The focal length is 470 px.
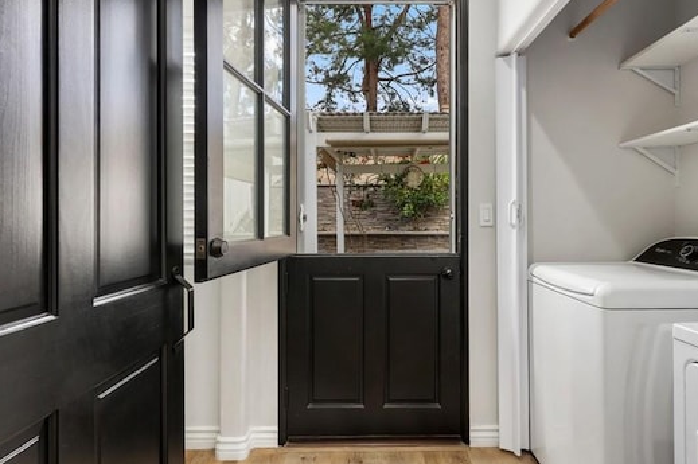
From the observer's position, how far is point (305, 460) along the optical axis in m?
2.28

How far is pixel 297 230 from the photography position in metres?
2.45

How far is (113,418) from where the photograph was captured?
1.05m

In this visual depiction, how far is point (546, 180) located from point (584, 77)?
21.9 inches

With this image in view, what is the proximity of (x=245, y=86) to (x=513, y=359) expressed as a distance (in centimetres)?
176

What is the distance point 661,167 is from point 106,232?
2480 millimetres

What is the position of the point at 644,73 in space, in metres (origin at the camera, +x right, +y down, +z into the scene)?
(1.47, -0.79, 2.30)

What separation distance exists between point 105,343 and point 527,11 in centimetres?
185

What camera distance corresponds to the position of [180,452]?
1.41m

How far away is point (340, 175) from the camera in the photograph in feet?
8.51

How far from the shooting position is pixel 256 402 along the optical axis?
7.99 feet

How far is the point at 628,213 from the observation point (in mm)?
2351

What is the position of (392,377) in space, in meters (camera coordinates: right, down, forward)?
(0.22, 0.74, 2.43)

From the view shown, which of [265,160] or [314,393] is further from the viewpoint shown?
[314,393]

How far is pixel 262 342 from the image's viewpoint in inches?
95.8

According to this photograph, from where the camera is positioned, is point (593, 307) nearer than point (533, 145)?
Yes

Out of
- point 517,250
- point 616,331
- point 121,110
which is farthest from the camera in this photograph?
point 517,250

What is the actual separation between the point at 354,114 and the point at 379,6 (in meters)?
0.59

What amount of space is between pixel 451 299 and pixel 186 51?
1716mm

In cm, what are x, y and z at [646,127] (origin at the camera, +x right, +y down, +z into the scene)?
(149, -53, 234)

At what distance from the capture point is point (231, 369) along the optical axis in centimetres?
235

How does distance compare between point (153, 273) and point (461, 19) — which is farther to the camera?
point (461, 19)

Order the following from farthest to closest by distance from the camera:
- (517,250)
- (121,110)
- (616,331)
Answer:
(517,250) → (616,331) → (121,110)
